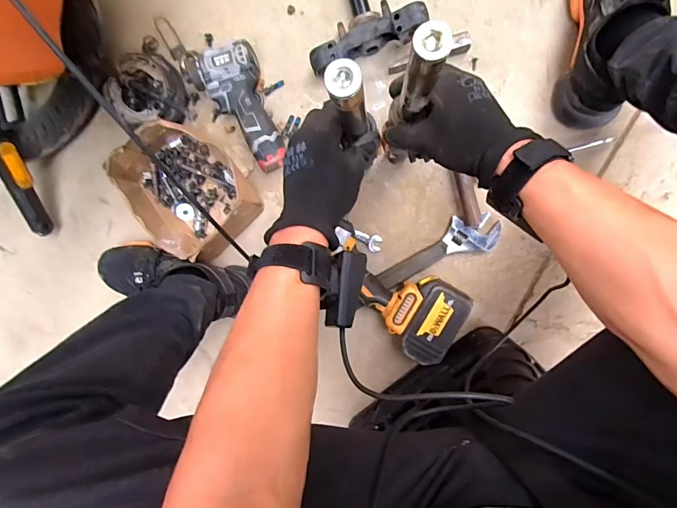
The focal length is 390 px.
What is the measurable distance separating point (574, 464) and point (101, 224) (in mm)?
748

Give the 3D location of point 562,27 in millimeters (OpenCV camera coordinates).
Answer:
(328, -331, 574)

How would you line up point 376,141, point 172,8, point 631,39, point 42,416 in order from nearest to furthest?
point 42,416
point 376,141
point 631,39
point 172,8

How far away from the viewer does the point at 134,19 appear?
63.8 centimetres

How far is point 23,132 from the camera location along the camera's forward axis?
0.635 meters

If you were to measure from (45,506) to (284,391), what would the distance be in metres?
0.137

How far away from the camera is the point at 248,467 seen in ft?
0.727

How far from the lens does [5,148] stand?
1.939 feet

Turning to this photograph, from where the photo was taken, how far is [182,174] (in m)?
0.655

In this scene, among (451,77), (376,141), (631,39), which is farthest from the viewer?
(631,39)

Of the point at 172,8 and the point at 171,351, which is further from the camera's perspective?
the point at 172,8

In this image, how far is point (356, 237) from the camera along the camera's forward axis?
62.9 centimetres

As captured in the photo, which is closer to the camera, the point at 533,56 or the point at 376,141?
the point at 376,141

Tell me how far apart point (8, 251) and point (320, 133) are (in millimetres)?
689

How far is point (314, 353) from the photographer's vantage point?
29.2 cm

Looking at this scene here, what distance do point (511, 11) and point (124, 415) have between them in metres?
0.700

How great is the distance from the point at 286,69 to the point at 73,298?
0.558 meters

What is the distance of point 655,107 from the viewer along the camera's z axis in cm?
40.7

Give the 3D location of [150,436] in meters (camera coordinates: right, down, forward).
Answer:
(-0.130, 0.127, 0.269)

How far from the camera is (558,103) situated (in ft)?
1.878

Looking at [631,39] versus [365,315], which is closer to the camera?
[631,39]

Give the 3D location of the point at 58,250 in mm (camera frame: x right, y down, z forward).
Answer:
(-495, -7, 682)

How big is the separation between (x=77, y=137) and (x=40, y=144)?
5.5 cm
